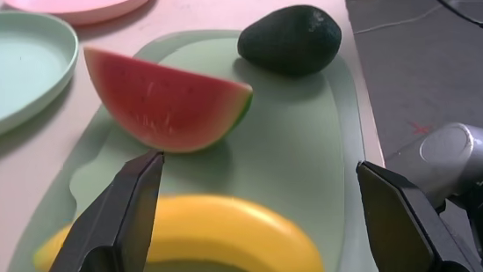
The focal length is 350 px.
The real width of the avocado is roughly 8 cm.
Seen from the camera, the banana seen at <233, 231> lies at a depth of 18 cm.
